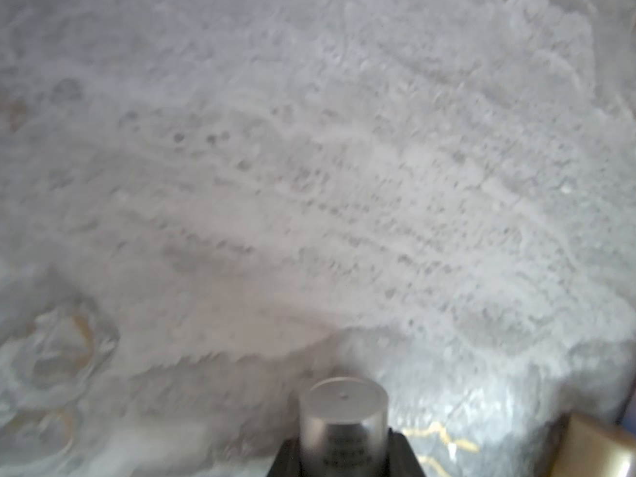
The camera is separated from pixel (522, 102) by 9.4 centimetres.
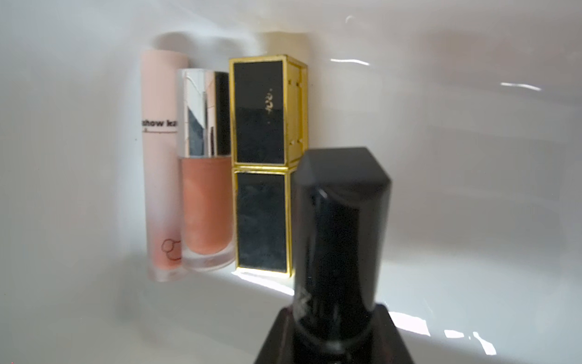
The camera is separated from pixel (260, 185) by 11.7 centimetres.
